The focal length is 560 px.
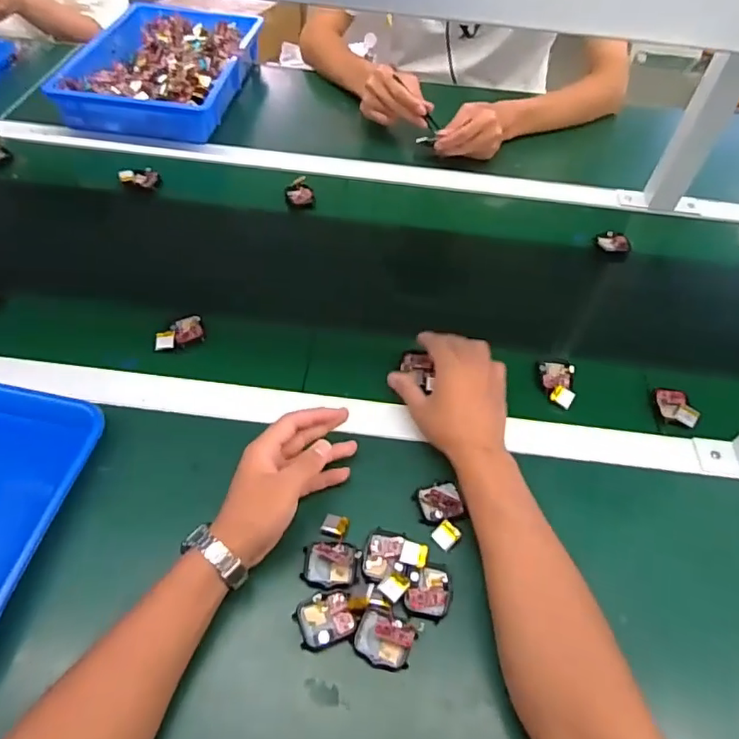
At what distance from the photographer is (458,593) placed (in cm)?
45.9

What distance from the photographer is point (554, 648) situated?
1.236 ft

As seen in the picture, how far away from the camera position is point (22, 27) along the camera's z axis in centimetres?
105.0

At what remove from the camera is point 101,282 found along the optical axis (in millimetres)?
671

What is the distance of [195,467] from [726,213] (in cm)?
77.4

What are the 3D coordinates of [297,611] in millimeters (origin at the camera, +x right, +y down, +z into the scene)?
(-58, 192, 444)

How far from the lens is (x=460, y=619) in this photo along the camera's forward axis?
1.474ft

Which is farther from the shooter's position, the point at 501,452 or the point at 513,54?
the point at 513,54

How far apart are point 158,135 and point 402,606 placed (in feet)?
2.440

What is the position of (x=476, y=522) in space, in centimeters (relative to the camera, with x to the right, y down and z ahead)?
(9.0, 12.8, 46.8)

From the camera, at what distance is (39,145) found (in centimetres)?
77.5

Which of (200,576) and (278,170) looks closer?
(200,576)

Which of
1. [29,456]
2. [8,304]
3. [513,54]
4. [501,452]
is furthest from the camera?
[513,54]

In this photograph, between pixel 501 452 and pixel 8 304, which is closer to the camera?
pixel 501 452

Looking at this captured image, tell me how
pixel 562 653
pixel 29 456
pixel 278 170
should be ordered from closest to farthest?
pixel 562 653
pixel 29 456
pixel 278 170

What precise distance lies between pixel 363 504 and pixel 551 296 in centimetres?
43.9

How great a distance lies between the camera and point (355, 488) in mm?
512

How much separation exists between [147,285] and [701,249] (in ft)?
2.515

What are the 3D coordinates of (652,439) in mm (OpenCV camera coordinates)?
(299, 74, 590)

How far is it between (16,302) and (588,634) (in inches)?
25.61

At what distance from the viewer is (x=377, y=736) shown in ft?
1.331

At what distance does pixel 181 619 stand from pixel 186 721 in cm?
7.1

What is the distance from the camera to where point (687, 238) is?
0.821 metres
